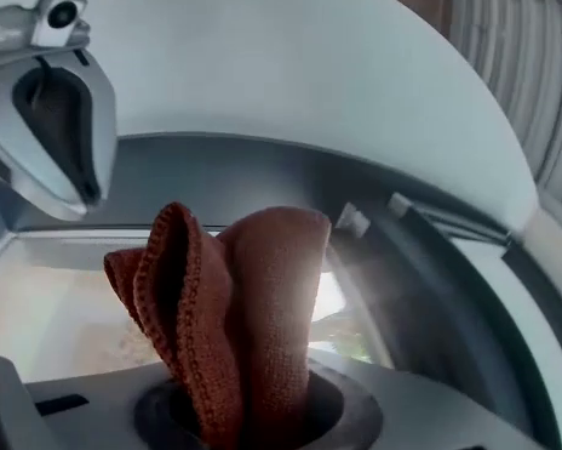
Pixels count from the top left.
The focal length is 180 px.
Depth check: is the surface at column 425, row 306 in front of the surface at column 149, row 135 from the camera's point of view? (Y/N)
Y
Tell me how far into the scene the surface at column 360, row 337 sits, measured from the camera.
18.0 centimeters
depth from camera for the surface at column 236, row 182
21.7 centimeters
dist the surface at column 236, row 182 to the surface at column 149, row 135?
12.1 centimeters
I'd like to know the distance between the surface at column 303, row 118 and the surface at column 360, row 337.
27.0 centimeters
